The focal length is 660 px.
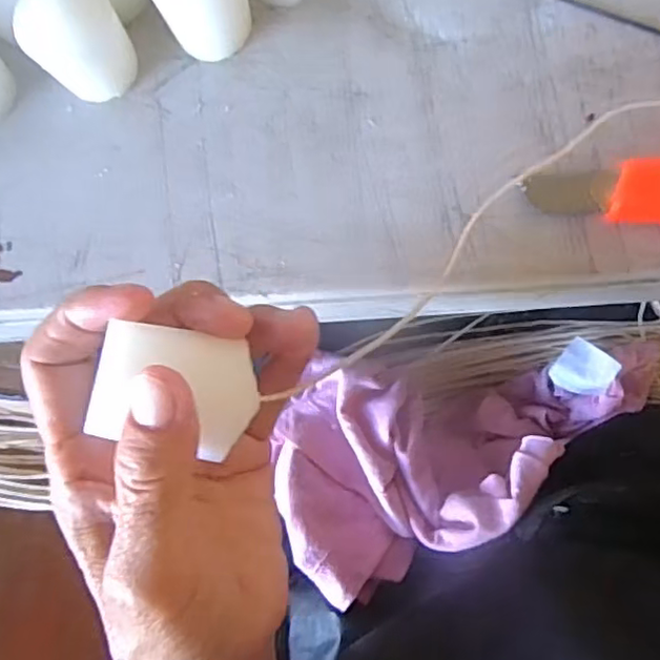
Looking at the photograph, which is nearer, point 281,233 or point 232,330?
point 232,330

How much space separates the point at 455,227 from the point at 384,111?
2.34 inches

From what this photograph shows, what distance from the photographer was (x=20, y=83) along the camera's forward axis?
0.29 meters

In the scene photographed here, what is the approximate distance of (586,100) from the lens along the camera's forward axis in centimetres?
27.6

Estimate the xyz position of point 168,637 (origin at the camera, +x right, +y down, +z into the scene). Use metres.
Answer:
(-0.043, 0.083, 0.184)

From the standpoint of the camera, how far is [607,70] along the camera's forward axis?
27.7 centimetres

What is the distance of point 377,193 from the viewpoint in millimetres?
278

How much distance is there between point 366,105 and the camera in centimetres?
28.2

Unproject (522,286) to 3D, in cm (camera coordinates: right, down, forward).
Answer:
(8.3, -1.9, 27.9)

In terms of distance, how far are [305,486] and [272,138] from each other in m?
0.21

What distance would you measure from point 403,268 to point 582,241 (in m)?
0.08

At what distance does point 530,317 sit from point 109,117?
28.7 cm

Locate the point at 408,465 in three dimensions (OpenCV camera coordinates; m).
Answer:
(0.048, 0.080, 0.396)

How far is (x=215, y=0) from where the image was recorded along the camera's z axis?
0.901ft

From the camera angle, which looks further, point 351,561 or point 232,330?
point 351,561

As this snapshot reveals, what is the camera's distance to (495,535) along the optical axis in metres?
0.36

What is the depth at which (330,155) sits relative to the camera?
0.925 ft

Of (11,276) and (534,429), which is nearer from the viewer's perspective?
(11,276)

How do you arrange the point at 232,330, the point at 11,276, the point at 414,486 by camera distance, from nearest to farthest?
the point at 232,330 → the point at 11,276 → the point at 414,486

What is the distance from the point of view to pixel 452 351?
44.3cm

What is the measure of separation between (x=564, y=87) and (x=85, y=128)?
0.21 m

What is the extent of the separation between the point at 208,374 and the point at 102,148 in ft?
0.50

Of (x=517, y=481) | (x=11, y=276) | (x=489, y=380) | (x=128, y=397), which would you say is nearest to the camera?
(x=128, y=397)
